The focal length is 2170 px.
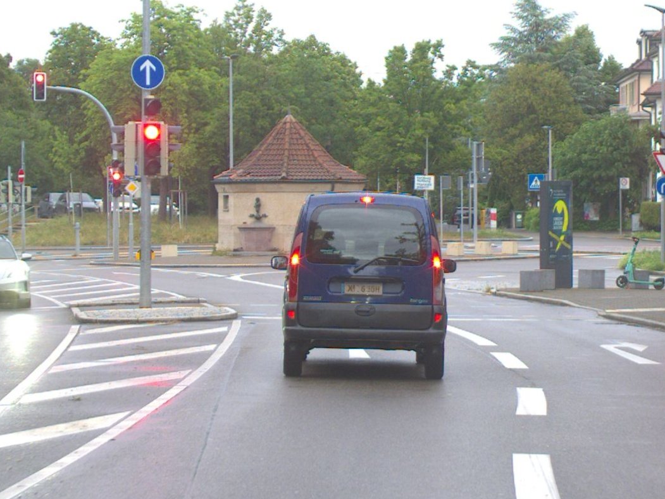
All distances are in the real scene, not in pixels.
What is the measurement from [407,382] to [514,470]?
23.4ft

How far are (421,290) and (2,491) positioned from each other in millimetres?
8822

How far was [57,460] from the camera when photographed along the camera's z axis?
14165 millimetres

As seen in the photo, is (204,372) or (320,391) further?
(204,372)

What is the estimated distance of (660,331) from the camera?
102ft

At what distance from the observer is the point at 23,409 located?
18.2 m

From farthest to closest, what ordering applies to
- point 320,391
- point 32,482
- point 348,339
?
1. point 348,339
2. point 320,391
3. point 32,482

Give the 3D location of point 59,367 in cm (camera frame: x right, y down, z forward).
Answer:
(-293, 126, 2322)

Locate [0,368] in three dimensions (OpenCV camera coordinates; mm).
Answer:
(-3576, 1274, 23403)

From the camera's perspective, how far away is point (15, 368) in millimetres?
23427

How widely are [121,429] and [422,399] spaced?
3.55 meters

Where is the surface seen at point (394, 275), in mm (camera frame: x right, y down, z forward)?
(596, 249, 20784)

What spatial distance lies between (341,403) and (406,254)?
114 inches

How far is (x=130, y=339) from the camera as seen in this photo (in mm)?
28397

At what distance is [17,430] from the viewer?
16148 millimetres

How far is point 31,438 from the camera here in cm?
1555

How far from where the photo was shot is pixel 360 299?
20786mm

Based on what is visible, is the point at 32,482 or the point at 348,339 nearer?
the point at 32,482

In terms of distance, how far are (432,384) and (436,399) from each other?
1.72 metres

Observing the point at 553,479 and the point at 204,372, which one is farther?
the point at 204,372

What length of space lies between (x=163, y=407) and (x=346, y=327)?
11.4 ft

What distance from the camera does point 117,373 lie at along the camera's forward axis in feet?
72.8

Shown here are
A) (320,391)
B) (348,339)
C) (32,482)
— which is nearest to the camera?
(32,482)
